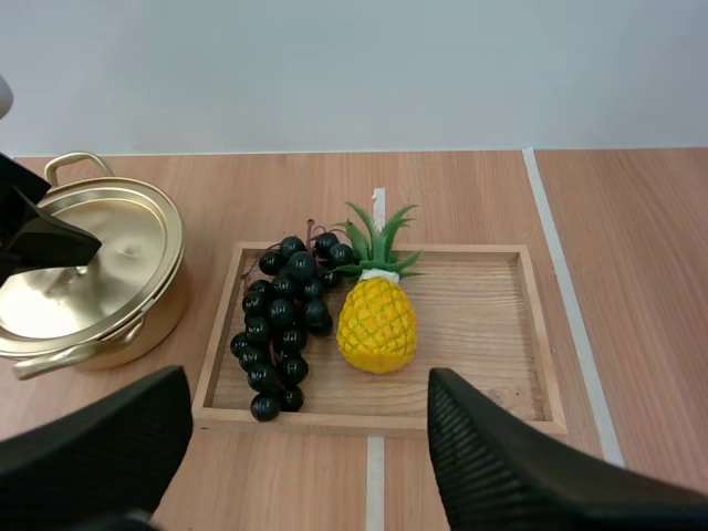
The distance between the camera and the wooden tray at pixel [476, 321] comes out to 35.1 centimetres.
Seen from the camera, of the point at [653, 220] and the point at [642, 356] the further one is the point at [653, 220].
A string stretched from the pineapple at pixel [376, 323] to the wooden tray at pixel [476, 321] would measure 10.4 centimetres.
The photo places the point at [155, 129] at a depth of 47.8 centimetres.
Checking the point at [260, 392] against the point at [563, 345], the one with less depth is the point at [260, 392].
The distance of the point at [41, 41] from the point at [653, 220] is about 60.2 centimetres.
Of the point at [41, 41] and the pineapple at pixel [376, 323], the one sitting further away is the point at [41, 41].
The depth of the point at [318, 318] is 31.8 centimetres.
